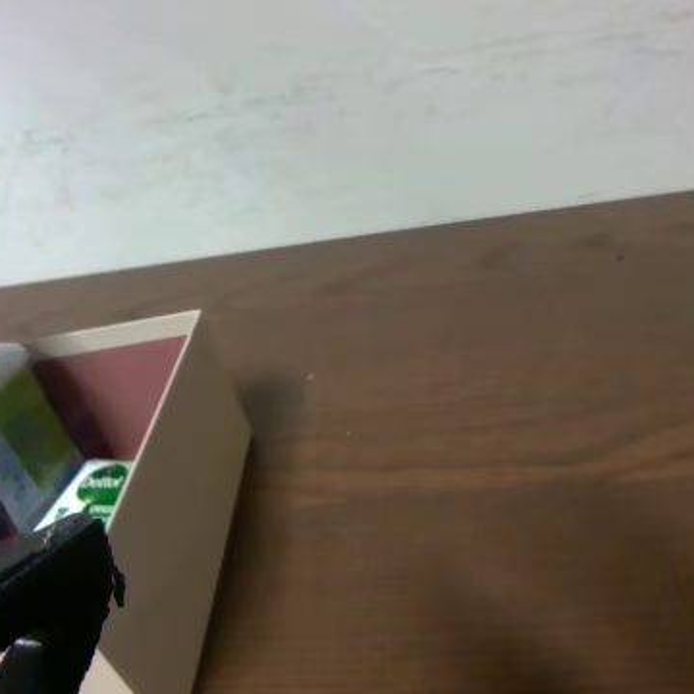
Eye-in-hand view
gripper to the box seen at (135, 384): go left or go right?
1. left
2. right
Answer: 1.
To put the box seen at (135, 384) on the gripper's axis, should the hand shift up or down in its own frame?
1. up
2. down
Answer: 2.
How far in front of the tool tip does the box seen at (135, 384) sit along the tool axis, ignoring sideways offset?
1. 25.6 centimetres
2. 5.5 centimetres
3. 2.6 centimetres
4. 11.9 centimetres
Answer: 1.
